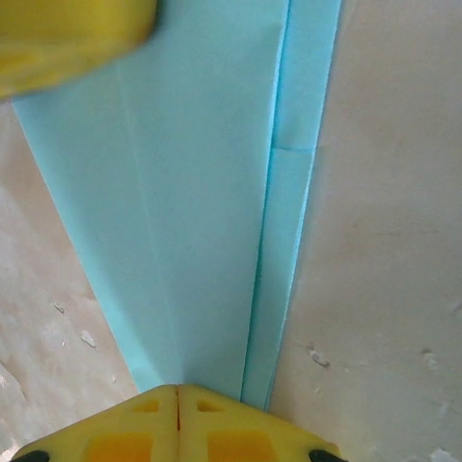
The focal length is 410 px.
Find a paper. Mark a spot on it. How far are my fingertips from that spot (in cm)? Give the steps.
Where the fingertips would meet: at (178, 407), depth ≈ 9.3 cm
Paper: at (153, 147), depth ≈ 8.8 cm
Forward = object depth − fingertip depth = 8.8 − 9.3 = -0.5 cm
Right of the fingertips ≈ -0.5 cm
Down from the fingertips ≈ -5.8 cm
Distance = √(forward² + right² + down²) = √((-0.5)² + (-0.5)² + (-5.8)²) = 5.8 cm
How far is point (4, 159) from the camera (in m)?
0.138
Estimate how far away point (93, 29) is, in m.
0.069
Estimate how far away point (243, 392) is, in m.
0.082
